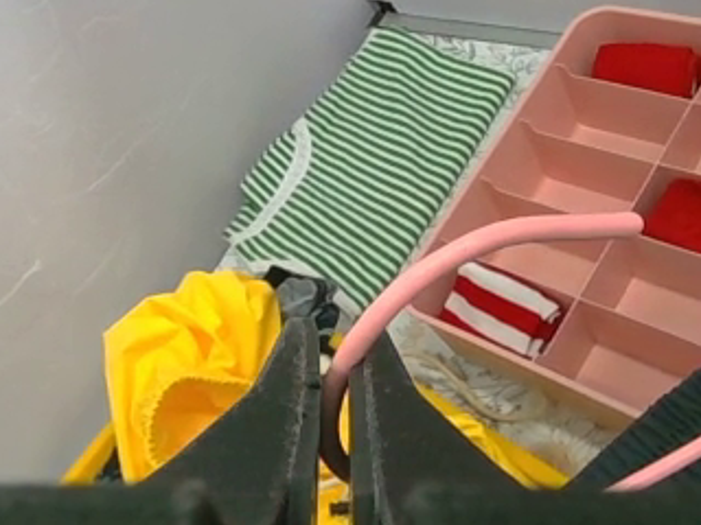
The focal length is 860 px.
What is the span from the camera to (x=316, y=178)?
0.83m

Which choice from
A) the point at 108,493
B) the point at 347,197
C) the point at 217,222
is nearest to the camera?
the point at 108,493

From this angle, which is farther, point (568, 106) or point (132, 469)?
point (568, 106)

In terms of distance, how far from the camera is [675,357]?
1.861 feet

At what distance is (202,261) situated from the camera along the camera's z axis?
877mm

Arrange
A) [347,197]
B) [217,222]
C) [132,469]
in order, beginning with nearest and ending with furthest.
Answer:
1. [132,469]
2. [347,197]
3. [217,222]

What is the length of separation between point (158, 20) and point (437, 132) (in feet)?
0.89

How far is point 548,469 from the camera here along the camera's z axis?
1.768 ft

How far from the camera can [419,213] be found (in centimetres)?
75.6

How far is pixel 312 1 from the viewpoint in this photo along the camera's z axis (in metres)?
0.90

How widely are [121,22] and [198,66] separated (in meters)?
0.10

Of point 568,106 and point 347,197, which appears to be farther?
point 347,197

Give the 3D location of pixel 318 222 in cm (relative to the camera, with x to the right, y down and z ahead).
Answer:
(-3.0, -3.8, 79.9)

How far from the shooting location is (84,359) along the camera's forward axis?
79.2 cm

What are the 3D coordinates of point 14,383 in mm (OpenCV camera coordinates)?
(-289, 104, 740)

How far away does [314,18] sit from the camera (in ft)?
3.00

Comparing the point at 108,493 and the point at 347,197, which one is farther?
the point at 347,197

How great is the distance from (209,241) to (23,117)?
0.25 m

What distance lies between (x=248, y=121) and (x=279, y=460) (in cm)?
81.2

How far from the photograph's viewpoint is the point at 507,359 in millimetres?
562

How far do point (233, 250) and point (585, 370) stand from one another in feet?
1.19

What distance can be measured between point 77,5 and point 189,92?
0.470 feet

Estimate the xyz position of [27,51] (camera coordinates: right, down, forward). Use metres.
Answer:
(-0.254, -0.166, 0.666)
